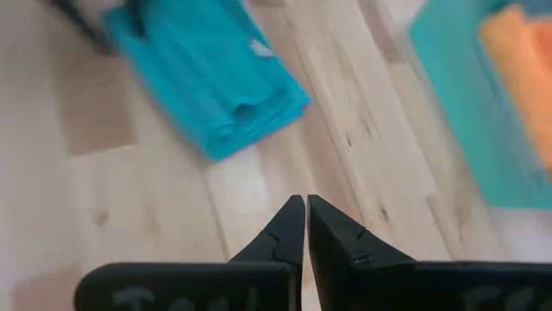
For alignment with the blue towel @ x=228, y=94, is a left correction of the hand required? yep
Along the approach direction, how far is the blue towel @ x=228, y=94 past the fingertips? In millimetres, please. Still 154 millimetres.
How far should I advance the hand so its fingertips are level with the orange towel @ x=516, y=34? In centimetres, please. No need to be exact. Approximately 27 centimetres.
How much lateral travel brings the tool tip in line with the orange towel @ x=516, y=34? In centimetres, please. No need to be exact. About 28 centimetres to the right.
